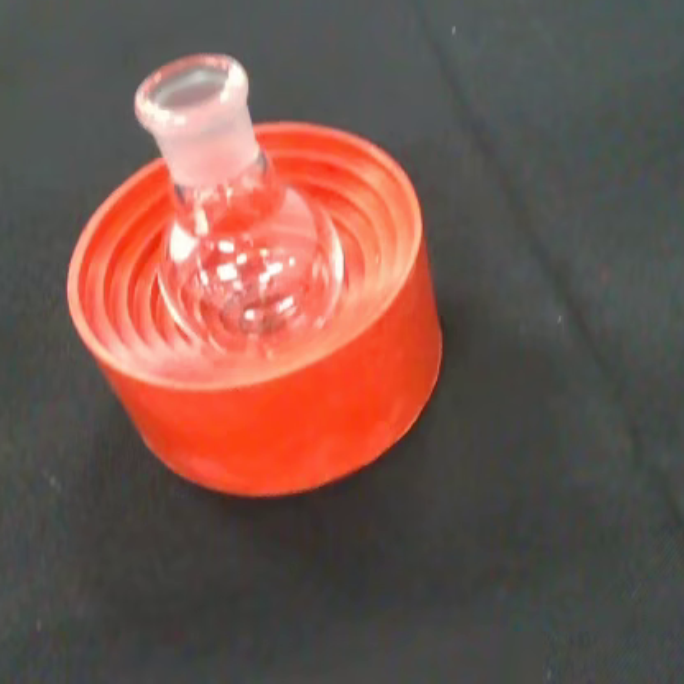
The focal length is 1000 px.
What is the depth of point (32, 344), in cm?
31.9
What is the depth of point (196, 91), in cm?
23.2
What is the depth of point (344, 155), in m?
0.28
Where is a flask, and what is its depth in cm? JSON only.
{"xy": [252, 265], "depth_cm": 25.4}
